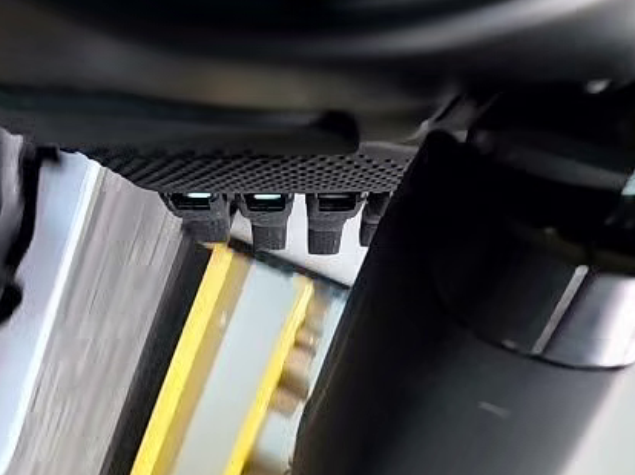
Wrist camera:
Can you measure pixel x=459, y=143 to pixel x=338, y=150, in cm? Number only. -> 1.6
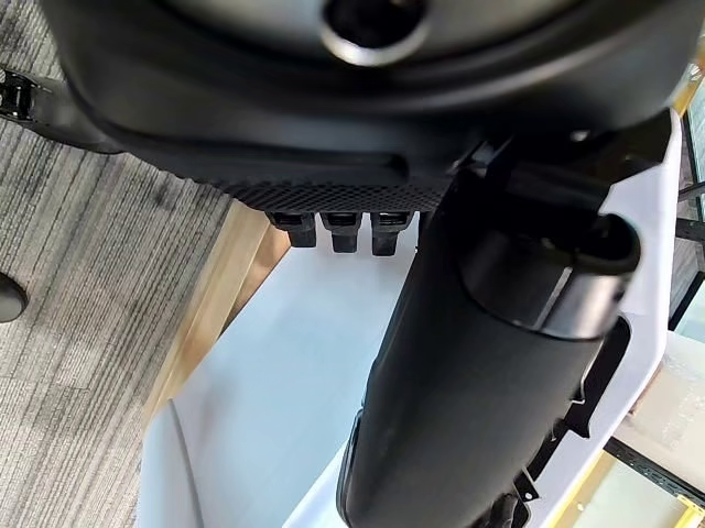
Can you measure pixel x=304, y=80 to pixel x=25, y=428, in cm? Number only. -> 71.8
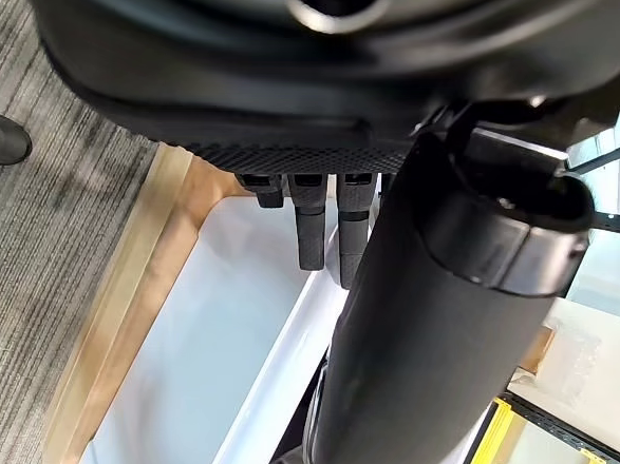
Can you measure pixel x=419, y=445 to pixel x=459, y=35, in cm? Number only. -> 8.2
